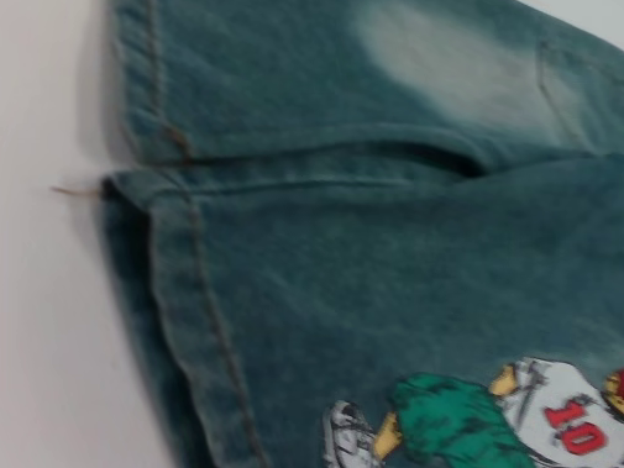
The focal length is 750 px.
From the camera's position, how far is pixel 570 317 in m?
0.31

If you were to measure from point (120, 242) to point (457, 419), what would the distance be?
0.12 metres

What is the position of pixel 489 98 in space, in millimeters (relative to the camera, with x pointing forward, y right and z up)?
(382, 91, 69)

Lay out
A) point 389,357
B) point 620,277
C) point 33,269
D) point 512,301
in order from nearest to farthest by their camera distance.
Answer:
point 33,269 → point 389,357 → point 512,301 → point 620,277

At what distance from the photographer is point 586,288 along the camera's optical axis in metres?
0.32

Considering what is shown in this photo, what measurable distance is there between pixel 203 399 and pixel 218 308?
0.03 m

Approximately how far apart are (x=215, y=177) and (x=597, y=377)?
16.9 centimetres

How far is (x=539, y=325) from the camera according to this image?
0.964ft

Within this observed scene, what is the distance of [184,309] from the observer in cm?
20.9

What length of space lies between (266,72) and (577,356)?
6.50 inches

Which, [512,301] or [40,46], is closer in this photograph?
[40,46]

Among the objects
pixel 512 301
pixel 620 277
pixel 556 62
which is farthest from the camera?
pixel 556 62

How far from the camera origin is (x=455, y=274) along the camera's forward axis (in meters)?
0.28

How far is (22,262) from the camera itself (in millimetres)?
197

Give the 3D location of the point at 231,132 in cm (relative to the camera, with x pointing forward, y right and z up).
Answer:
(26.3, -2.8, 3.5)

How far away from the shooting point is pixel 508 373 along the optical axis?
0.27 metres

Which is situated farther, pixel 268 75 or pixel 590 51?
pixel 590 51

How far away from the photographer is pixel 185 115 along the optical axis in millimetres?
255

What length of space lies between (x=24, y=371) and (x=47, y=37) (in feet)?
0.38

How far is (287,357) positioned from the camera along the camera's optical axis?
215mm

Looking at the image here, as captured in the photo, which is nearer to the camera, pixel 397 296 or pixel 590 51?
pixel 397 296

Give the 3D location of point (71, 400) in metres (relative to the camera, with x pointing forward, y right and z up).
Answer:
(0.184, -0.058, -0.040)

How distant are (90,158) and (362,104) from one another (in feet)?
0.43
